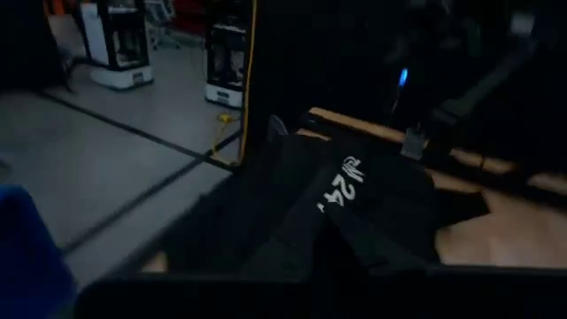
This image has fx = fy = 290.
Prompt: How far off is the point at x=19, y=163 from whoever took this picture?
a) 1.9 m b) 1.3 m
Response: a

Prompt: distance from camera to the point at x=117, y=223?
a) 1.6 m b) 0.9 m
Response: a

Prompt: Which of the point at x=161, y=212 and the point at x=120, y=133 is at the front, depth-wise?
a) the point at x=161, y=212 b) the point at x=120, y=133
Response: a

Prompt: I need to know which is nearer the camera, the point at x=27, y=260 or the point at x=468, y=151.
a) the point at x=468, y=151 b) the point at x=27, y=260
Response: a

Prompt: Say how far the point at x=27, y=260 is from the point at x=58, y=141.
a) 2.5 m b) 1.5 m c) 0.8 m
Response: b

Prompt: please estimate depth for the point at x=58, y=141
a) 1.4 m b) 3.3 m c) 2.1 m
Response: c

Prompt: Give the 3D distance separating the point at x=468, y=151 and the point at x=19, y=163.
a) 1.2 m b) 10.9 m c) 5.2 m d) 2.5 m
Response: d

